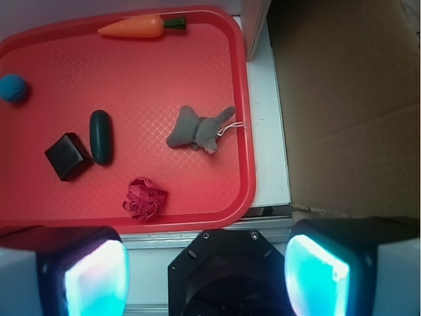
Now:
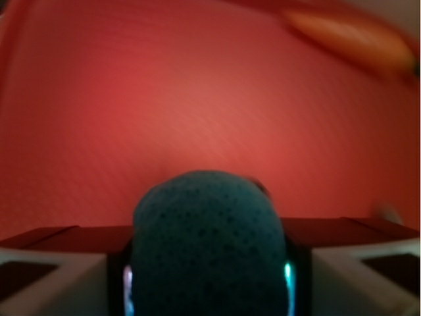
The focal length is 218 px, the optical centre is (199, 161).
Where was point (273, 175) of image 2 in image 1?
[113, 107]
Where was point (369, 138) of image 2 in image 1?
[169, 69]
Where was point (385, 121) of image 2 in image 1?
[178, 55]
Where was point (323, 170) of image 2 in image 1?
[144, 95]
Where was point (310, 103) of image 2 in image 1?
[124, 62]
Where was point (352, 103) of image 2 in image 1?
[152, 53]
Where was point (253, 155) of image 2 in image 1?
[98, 100]
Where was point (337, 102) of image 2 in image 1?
[141, 56]
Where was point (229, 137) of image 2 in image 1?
[83, 95]
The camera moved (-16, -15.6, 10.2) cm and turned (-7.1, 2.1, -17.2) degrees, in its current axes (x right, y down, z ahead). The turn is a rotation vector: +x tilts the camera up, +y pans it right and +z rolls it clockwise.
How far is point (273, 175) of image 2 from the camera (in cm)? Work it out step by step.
In image 1: (113, 107)
Lens distortion: small
Without the rotation = (113, 107) rotated by (7.1, -2.1, 17.2) degrees = (125, 50)
Parallax in x = 125 - 273 = -148 px
Pixels from centre = 125 - 199 = -74 px
Depth = (focal length × move right - pixels from centre × move ahead) / parallax = (218 × (-16) - (-74) × 10.2) / (-148) = (-3488 - (-754.8)) / (-148) = -2733.2 / (-148) = 18.5 cm
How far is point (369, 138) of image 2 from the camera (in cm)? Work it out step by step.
In image 1: (169, 69)
Lens distortion: too large to triangulate
Depth ≈ 18.4 cm
